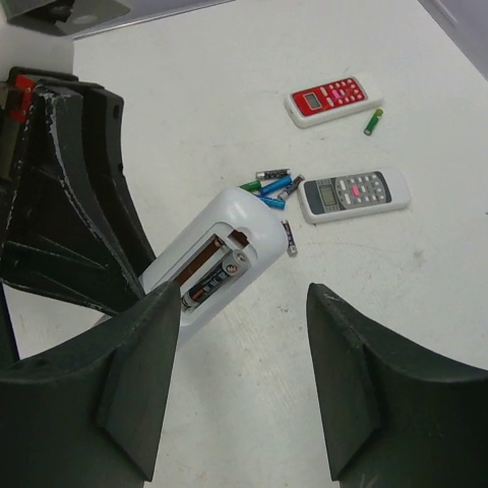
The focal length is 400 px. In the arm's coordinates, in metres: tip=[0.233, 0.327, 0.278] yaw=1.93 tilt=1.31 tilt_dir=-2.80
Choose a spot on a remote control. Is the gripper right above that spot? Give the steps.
Remote control: at (372, 192)
Where the gripper would land: (228, 378)
Gap right in the image ~ 0.166 m
Gap up in the image ~ 0.210 m
Image right, in the arm's axes = (cos(yaw), sin(yaw)) = (cos(1.93), sin(1.93)) = (-0.352, 0.936)
Image up, in the arm's axes = (-sin(yaw), cos(yaw)) = (-0.936, -0.352)
Move = gap right * image right + gap up * image up = 0.166 * (-0.352, 0.936) + 0.210 * (-0.936, -0.352) = (-0.255, 0.081) m
Target = tip + move = (0.233, 0.327) + (-0.255, 0.081) = (-0.022, 0.408) m
Length of the move = sqrt((-0.255)**2 + 0.081**2) = 0.268 m
Lined up (within 0.02 m)? 0.268 >= 0.02, so no
